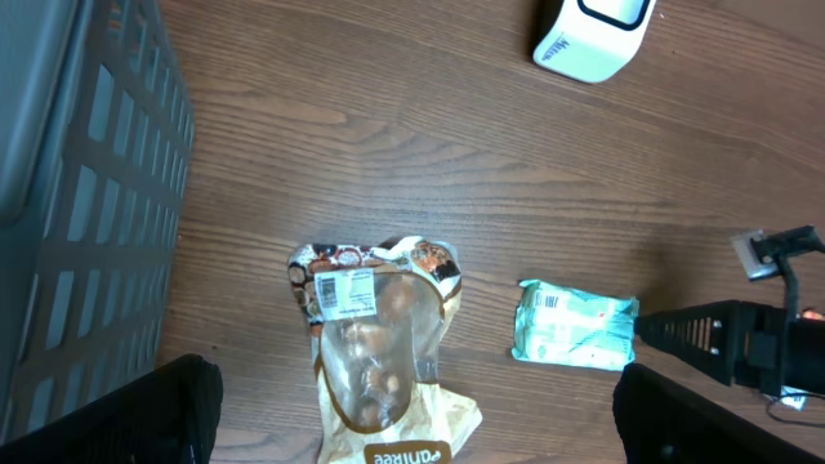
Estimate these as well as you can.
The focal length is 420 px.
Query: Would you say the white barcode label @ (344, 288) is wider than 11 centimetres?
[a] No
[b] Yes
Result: a
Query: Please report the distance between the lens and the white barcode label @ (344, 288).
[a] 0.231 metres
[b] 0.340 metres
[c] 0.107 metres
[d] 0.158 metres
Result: b
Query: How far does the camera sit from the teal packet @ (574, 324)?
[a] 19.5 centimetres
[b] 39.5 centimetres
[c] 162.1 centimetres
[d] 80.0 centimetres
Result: b
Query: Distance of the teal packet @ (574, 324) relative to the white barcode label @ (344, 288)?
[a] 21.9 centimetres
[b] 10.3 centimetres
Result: a
